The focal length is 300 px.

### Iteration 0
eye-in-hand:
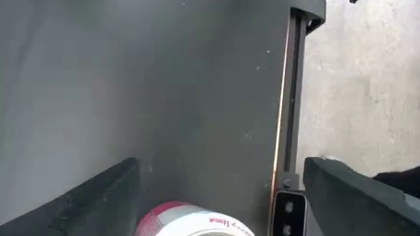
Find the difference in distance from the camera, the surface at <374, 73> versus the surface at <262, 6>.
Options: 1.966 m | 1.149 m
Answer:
1.149 m
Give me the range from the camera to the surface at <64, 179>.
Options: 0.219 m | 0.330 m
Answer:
0.219 m
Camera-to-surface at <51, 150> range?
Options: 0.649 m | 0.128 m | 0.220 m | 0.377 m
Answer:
0.220 m

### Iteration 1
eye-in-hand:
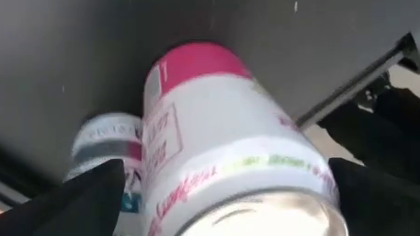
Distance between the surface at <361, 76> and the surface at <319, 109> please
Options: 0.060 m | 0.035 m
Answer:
0.035 m

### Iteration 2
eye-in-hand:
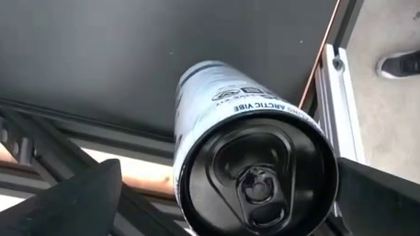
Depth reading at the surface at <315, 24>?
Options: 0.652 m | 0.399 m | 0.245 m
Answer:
0.245 m
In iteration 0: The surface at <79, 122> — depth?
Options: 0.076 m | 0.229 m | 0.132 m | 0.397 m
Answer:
0.229 m
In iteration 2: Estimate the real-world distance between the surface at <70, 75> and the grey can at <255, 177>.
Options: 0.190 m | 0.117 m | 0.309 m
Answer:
0.190 m
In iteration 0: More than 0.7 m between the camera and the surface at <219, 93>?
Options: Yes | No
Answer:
No
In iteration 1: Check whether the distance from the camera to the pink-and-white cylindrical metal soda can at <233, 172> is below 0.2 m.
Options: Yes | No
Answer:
Yes
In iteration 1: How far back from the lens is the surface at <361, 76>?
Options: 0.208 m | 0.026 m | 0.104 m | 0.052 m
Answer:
0.208 m
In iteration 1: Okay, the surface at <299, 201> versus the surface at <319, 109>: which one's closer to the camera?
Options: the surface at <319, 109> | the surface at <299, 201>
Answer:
the surface at <299, 201>
